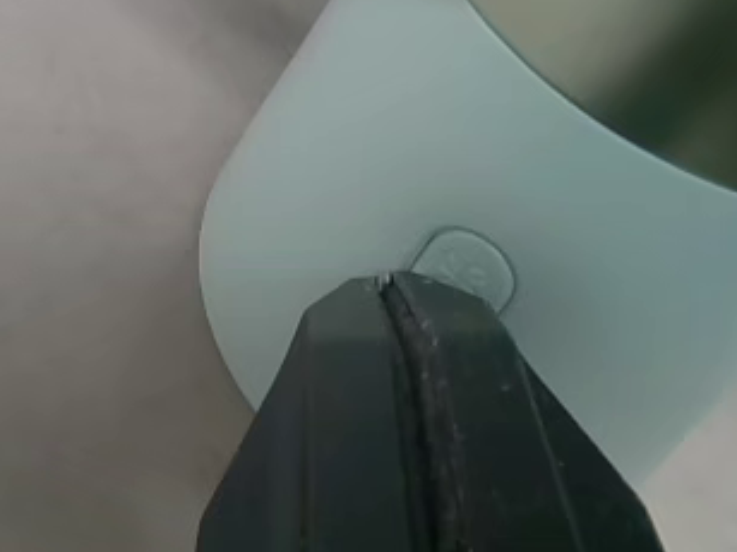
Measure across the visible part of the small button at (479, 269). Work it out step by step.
True span ≈ 1.0 cm
Edge pixels: (426, 245), (515, 286)
Span in pixels = √((515 − 426)² + (286 − 245)²) = 98 px
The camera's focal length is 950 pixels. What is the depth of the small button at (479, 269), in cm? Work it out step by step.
Distance from the camera = focal length × true span ÷ span in pixels = 950 × 1.0 ÷ 98 = 9.7 cm
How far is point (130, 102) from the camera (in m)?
0.154
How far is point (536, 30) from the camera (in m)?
0.087
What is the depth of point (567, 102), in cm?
8.8
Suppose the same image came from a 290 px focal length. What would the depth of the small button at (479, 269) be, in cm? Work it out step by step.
Distance from the camera = focal length × true span ÷ span in pixels = 290 × 1.0 ÷ 98 = 3.0 cm
